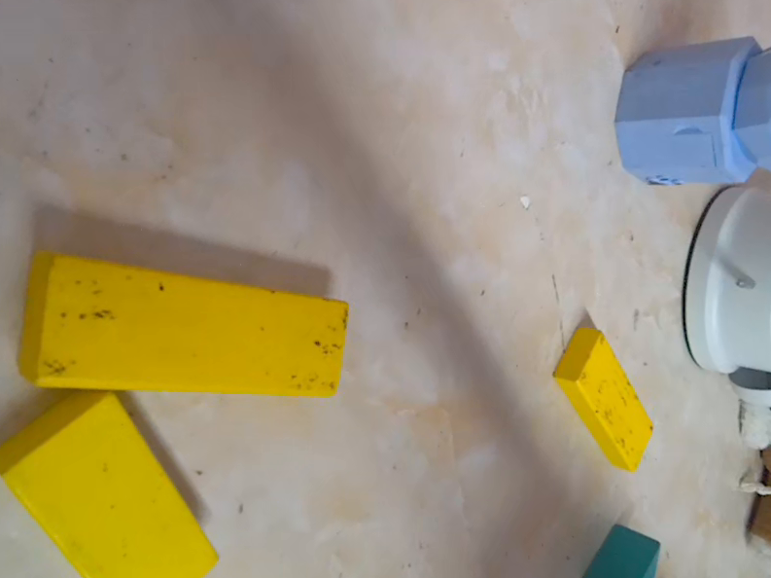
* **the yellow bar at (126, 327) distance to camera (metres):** 0.165
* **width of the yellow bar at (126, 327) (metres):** 0.028
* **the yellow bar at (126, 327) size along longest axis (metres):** 0.090
